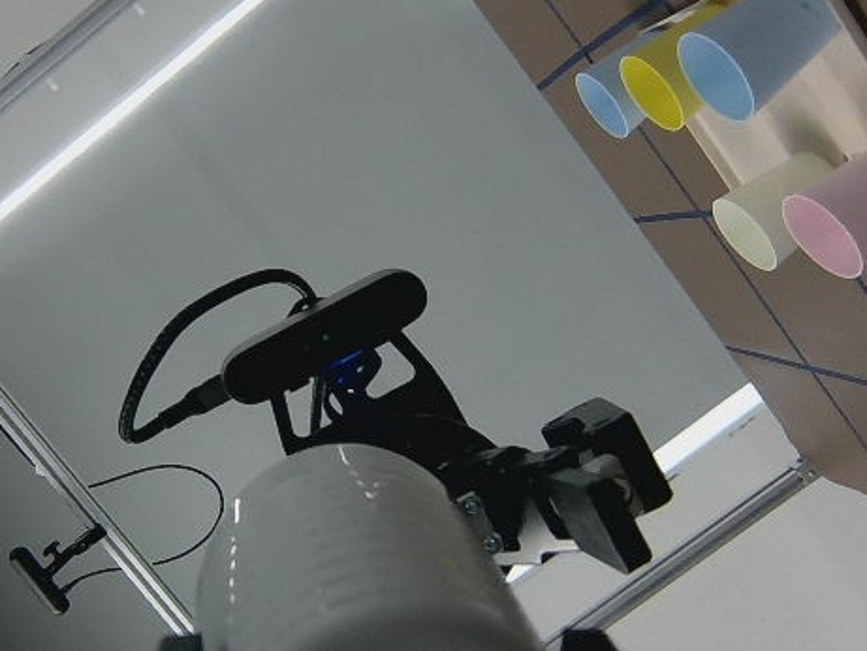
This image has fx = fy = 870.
Q1. width of the cup located at (x=741, y=57)? I need it in inches.
A1. 2.5 inches

